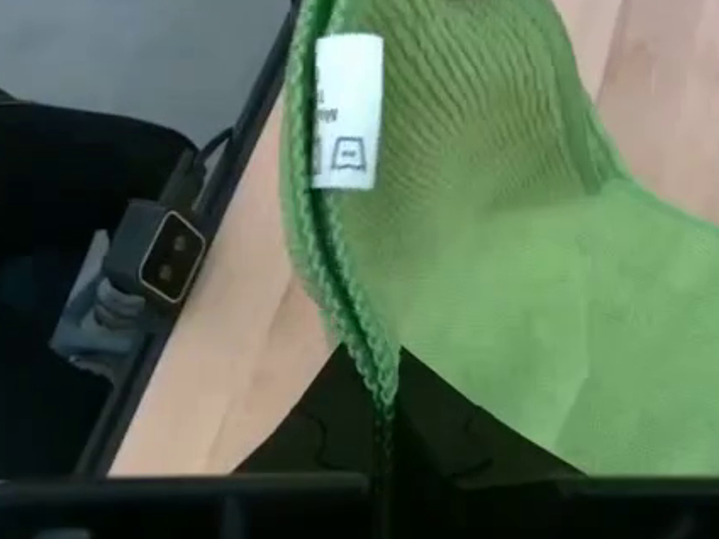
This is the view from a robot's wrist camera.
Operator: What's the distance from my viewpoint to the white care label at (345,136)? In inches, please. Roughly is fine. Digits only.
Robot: 3
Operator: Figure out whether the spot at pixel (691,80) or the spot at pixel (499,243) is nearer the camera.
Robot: spot at pixel (499,243)
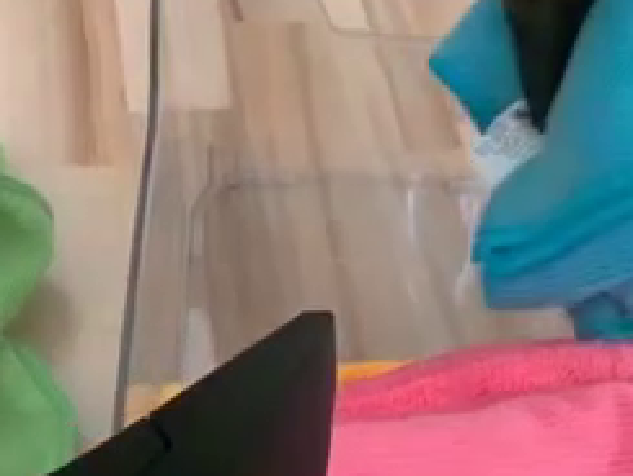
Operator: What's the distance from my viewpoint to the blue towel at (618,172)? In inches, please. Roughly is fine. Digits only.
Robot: 7
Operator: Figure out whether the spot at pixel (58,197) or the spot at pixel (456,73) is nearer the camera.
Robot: spot at pixel (456,73)
